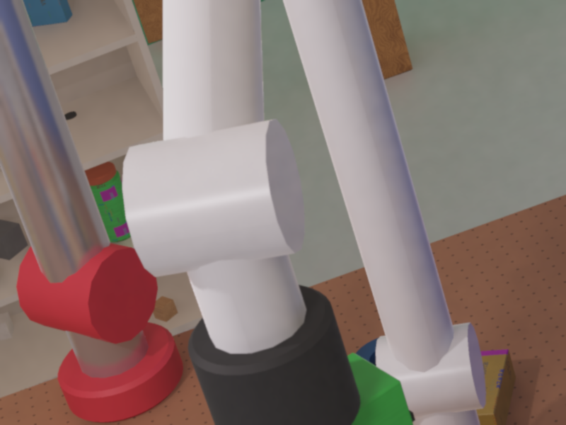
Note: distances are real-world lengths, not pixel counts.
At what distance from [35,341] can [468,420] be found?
228.3 centimetres

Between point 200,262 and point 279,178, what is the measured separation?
0.169ft

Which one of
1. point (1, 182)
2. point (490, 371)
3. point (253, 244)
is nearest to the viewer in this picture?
point (253, 244)

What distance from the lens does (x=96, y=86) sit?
3396 mm

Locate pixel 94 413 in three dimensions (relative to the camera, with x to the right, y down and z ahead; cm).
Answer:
(-16.5, 17.6, 153.5)

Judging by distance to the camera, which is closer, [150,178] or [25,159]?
[150,178]

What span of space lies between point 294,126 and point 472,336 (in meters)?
2.720

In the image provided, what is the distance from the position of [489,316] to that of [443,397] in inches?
12.09

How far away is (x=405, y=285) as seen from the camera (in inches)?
46.60

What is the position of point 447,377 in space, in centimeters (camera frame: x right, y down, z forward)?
(11.4, 11.5, 121.7)

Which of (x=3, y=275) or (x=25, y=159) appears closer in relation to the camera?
(x=25, y=159)

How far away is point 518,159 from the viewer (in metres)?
3.560

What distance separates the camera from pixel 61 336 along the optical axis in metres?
3.435

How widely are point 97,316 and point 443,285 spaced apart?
0.318 meters

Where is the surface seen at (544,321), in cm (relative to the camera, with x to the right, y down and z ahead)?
(22.2, 9.2, 149.2)

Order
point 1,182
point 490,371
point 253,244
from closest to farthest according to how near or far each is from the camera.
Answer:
point 253,244, point 490,371, point 1,182

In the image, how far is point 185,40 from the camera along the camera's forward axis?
0.807 meters

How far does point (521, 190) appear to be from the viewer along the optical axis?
3453 millimetres

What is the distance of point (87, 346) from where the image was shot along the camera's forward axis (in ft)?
5.000

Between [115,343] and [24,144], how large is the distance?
0.641 feet

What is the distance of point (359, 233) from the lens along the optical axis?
117.3 centimetres

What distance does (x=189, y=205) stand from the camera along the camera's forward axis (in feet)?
2.498

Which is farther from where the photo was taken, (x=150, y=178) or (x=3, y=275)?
(x=3, y=275)
